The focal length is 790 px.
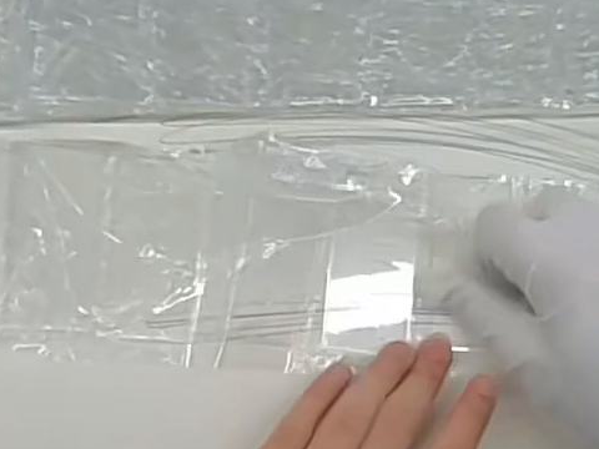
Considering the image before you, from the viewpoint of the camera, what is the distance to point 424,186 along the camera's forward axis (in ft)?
1.160

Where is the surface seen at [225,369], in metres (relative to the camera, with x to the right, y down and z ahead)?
(-0.031, 0.062, 0.330)

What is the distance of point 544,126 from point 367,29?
0.303 ft

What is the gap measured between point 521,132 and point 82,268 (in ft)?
0.671

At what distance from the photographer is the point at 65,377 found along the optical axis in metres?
0.330

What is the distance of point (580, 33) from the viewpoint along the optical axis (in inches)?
14.43

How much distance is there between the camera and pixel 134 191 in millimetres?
351

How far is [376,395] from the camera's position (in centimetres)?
31.0

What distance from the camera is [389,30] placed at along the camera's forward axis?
36.2cm

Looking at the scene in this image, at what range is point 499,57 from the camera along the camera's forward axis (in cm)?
36.0

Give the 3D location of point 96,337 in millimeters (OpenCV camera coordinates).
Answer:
(-85, 49, 334)

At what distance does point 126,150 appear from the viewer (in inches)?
13.96

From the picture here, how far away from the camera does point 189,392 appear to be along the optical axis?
0.328 metres

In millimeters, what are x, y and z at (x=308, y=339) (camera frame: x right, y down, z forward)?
(4, 51, 339)

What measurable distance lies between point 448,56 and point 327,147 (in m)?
0.069

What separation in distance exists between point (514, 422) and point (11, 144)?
9.62 inches

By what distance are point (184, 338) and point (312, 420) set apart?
0.223ft

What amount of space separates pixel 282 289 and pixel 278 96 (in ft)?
0.275
